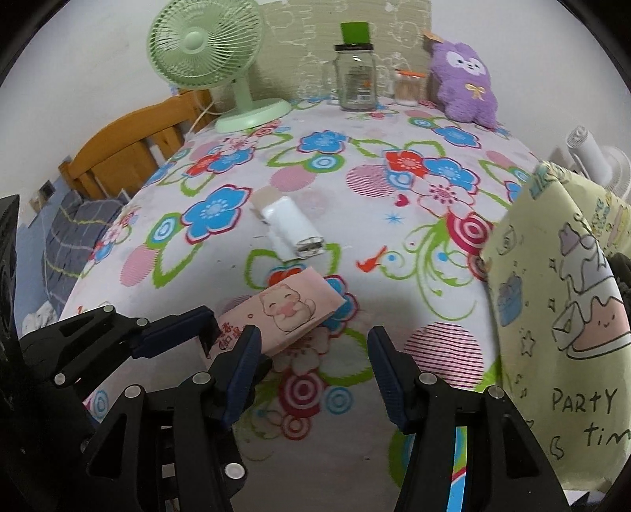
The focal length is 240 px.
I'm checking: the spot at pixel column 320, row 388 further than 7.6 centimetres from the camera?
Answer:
Yes
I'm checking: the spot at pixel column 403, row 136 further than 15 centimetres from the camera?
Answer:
Yes
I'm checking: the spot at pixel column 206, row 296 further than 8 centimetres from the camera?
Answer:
Yes
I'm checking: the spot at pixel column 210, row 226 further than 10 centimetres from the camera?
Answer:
Yes
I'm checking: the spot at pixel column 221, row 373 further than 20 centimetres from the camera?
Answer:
No
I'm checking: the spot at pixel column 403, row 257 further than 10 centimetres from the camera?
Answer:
Yes
